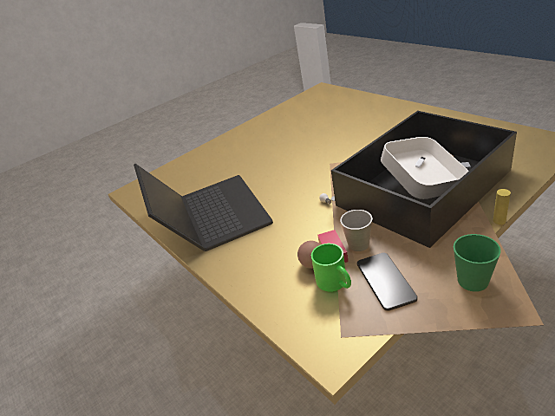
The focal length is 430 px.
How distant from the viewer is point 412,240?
3.449 ft

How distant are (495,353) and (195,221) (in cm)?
111.2

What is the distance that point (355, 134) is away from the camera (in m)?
1.536

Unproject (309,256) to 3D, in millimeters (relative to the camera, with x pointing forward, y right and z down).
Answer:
(999, 74, 112)

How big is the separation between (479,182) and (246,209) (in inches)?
24.93

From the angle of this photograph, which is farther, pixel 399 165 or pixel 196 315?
pixel 196 315

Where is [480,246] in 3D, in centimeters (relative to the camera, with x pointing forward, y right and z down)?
(90.0, 42.7, 8.1)

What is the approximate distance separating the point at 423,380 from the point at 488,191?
2.286 feet

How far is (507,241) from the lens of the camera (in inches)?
73.67

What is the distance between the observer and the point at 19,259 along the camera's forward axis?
8.085ft

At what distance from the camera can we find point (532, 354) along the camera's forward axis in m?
1.444

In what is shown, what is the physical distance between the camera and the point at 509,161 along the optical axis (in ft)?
3.841

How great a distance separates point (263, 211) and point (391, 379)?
2.474 ft

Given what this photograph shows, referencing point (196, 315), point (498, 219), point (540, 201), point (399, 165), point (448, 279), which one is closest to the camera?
point (448, 279)

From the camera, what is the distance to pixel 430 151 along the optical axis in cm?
123.5

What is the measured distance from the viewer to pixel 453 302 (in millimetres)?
885

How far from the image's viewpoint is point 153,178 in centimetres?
130.6

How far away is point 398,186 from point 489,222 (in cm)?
26.8

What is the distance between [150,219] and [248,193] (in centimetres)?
31.9

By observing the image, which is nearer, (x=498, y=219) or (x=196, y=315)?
(x=498, y=219)

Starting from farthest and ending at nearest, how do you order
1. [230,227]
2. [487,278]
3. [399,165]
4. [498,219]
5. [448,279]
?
[230,227] > [399,165] > [498,219] > [448,279] > [487,278]

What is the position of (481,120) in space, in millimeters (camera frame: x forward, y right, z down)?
(1448, 690, -295)

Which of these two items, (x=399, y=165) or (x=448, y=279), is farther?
(x=399, y=165)
